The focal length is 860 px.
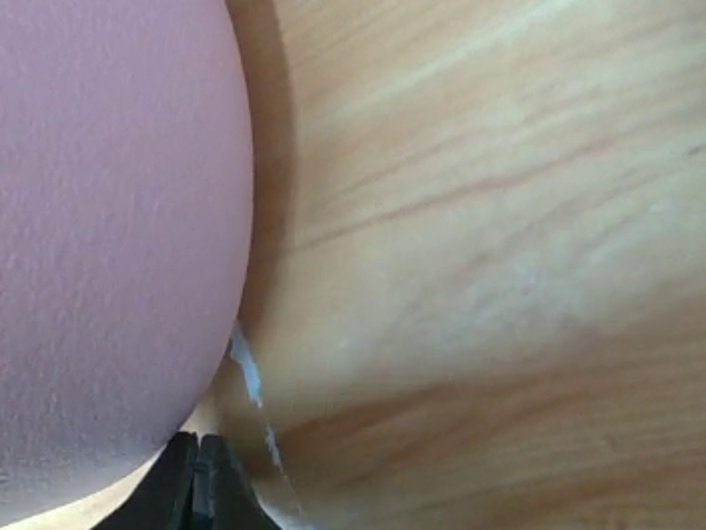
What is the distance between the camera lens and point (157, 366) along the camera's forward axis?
4.87 inches

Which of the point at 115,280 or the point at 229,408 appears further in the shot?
the point at 229,408

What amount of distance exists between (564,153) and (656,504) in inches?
1.73

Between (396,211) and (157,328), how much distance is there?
0.122 ft

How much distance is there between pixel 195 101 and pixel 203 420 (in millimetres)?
59

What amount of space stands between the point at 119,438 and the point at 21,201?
0.045 meters

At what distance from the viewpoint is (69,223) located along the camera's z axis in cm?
10.2

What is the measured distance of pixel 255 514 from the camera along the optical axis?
10.2 centimetres

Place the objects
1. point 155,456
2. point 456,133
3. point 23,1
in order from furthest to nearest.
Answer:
point 155,456 → point 456,133 → point 23,1

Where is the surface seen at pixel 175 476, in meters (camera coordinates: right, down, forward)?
(-0.024, 0.029, 0.115)

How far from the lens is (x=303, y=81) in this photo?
12.7 cm

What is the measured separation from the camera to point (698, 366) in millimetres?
103

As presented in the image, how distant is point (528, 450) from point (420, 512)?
0.021m

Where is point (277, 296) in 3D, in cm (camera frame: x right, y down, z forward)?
(-1.2, 0.5, 13.6)

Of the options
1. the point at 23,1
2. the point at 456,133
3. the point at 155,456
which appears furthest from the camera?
the point at 155,456

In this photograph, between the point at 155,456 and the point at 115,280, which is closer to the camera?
the point at 115,280

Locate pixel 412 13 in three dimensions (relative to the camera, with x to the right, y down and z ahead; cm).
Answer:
(0.7, -3.2, 11.7)

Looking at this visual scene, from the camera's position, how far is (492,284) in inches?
4.56

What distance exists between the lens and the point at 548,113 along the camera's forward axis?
10.9 cm

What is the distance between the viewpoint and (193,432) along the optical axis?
0.149 meters

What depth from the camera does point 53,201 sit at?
0.326ft
